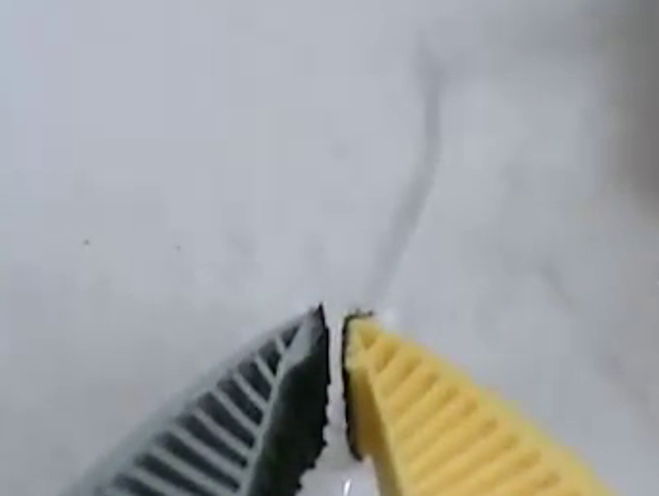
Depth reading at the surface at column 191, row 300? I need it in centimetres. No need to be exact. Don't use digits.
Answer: Twenty-three centimetres.
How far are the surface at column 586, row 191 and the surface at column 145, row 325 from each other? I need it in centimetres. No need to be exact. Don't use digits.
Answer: Twelve centimetres.
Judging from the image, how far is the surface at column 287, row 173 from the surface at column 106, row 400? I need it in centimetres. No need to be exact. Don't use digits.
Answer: Seven centimetres.
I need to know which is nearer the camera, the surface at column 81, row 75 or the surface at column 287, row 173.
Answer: The surface at column 287, row 173.
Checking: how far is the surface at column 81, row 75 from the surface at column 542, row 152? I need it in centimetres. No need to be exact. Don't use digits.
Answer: Fifteen centimetres.
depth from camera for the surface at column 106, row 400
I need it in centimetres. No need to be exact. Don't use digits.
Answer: Twenty-two centimetres.
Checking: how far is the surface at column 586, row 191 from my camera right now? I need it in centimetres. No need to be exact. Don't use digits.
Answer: Twenty-two centimetres.
